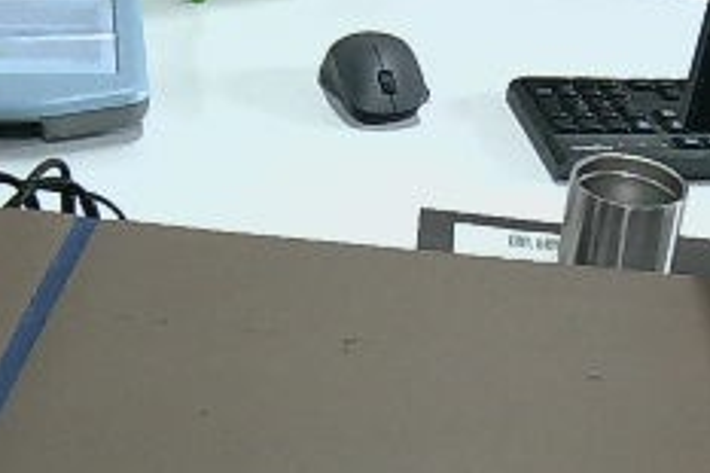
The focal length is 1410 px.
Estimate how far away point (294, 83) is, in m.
1.014
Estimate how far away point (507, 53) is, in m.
1.108
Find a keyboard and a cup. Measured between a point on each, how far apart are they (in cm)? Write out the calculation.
Keyboard: pixel (577, 117), depth ≈ 98.3 cm
Cup: pixel (623, 196), depth ≈ 67.8 cm
Offset in the image plane ≈ 8.4 cm
Depth offset = 98.3 − 67.8 = 30.5 cm
Straight-line distance = √(offset in the image plane² + depth offset²) = √(8.4² + 30.5²) = 31.6 cm
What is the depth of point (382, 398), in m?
0.534
